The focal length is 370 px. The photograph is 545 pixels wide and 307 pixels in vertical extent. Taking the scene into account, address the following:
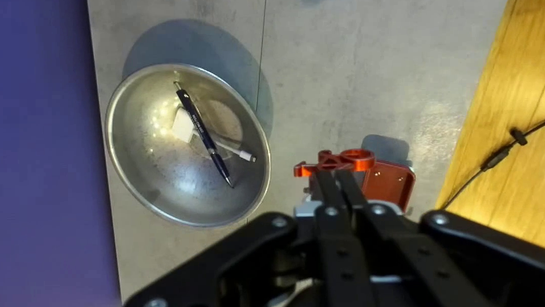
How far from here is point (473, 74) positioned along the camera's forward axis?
370mm

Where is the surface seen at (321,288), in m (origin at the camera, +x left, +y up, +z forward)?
(-0.012, -0.032, 0.089)

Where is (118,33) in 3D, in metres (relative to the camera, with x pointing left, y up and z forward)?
(0.194, 0.151, 0.466)

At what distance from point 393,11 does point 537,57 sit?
893mm

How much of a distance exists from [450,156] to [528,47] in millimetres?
838

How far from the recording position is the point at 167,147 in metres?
0.509

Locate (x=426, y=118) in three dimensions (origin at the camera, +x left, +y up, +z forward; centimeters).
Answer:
(-16.3, 3.7, 40.0)

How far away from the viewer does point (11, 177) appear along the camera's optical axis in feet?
1.464

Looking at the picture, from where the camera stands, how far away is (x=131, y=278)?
26.79 inches

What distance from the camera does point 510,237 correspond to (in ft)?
0.369

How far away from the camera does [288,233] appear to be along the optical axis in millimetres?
117

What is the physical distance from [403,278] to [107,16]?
18.90 inches

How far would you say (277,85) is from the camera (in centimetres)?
43.5

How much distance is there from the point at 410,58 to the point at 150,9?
11.83 inches

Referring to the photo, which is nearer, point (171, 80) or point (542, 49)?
point (171, 80)

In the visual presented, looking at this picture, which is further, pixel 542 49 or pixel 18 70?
pixel 542 49

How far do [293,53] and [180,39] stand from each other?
0.459 ft

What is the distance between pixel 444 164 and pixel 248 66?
0.246m

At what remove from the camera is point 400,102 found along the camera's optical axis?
401 millimetres

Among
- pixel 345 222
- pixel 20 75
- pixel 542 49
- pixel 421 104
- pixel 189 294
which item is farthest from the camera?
pixel 542 49

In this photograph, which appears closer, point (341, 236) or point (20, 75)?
point (341, 236)

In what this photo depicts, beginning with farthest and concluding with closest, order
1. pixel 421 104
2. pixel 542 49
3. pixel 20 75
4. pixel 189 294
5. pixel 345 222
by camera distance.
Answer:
pixel 542 49, pixel 20 75, pixel 421 104, pixel 345 222, pixel 189 294

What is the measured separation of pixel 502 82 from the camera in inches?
42.12
